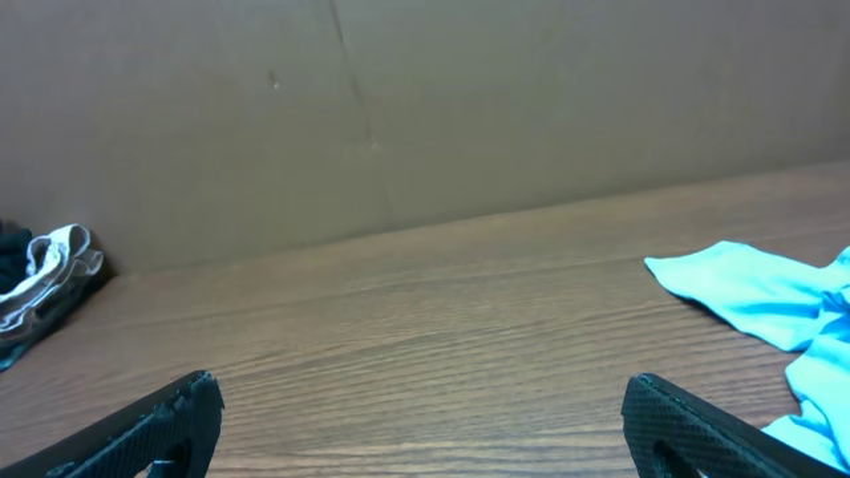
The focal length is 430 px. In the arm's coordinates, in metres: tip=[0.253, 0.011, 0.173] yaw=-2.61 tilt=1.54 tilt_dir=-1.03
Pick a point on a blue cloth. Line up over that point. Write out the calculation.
Blue cloth: at (780, 298)
Spot straight below the gripper: below the picture
Gap right in the picture ≈ 0.253 m
Gap up in the picture ≈ 0.213 m
Picture right, in the arm's axes = (cos(yaw), sin(yaw)) = (cos(-2.61), sin(-2.61)) = (-0.862, -0.507)
Picture up, in the arm's axes = (-sin(yaw), cos(yaw)) = (0.507, -0.862)
Move = gap right × picture right + gap up × picture up = 0.253 × (-0.862, -0.507) + 0.213 × (0.507, -0.862) = (-0.110, -0.312) m
Target = tip + move = (0.253, 0.011) + (-0.110, -0.312) = (0.143, -0.301) m
Length of the move = √((-0.110)² + (-0.312)²) = 0.331 m
Lined up before moving (within 0.02 m)? 0.331 ≥ 0.02, so no
